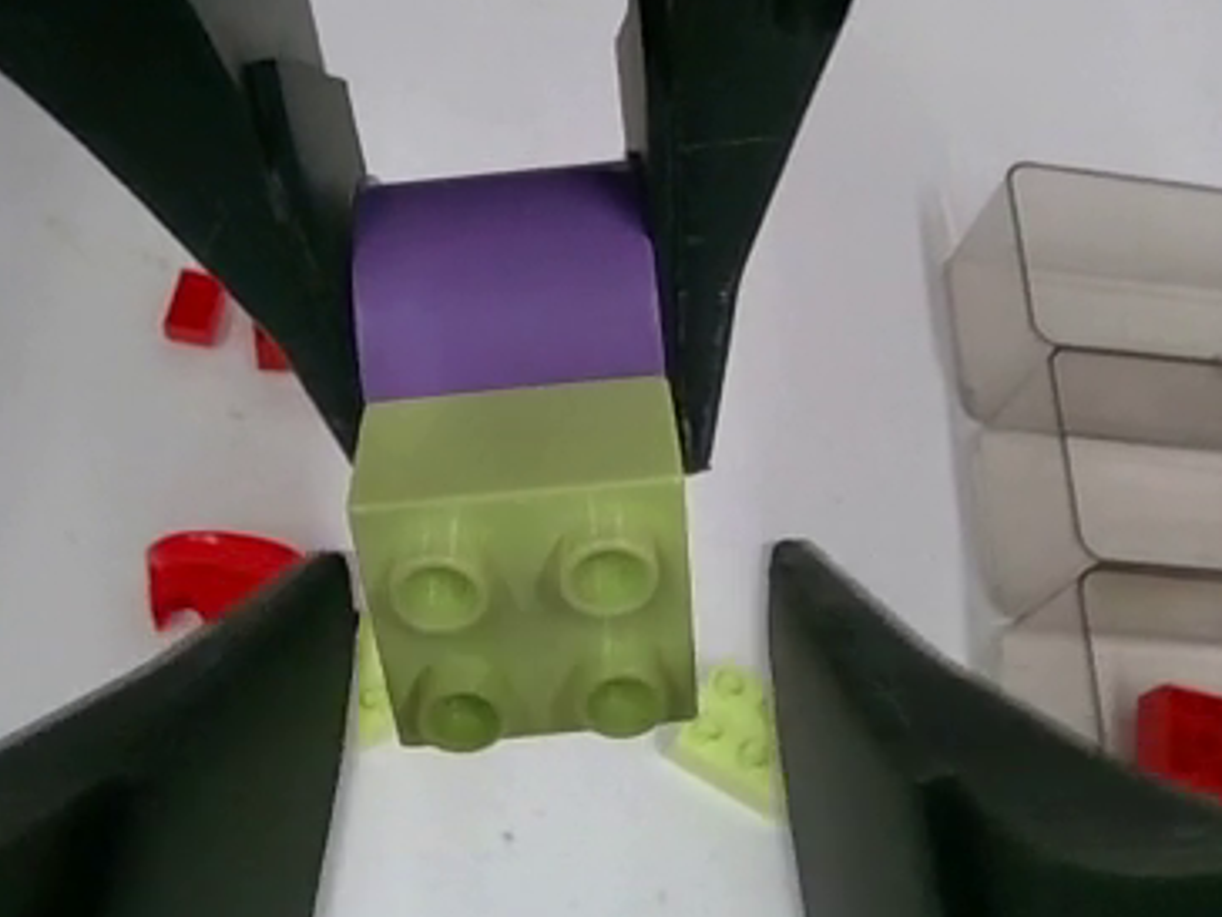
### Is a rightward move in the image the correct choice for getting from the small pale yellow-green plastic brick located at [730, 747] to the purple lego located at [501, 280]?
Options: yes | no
no

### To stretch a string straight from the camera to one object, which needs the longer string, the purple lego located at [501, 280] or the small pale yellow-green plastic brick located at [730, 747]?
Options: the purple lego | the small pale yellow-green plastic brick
the small pale yellow-green plastic brick

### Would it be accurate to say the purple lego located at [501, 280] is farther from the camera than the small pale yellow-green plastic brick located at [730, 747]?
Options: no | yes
no

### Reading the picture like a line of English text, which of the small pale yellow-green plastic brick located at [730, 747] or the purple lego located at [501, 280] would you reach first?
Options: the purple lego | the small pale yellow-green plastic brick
the purple lego

